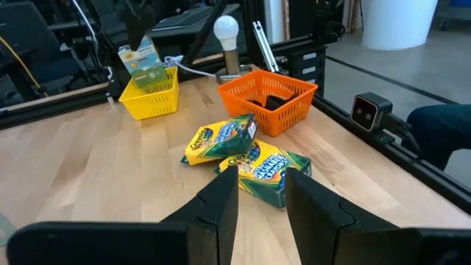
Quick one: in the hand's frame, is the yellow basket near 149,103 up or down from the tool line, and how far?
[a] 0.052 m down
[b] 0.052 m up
[a] 0.052 m down
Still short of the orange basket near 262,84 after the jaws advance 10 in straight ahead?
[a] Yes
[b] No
[a] Yes
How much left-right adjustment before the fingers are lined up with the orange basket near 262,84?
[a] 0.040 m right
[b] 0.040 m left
[a] 0.040 m right
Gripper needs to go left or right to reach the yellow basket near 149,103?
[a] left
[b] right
[a] left
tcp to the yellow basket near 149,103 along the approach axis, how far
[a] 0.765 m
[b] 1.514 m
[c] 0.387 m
[c] 0.387 m
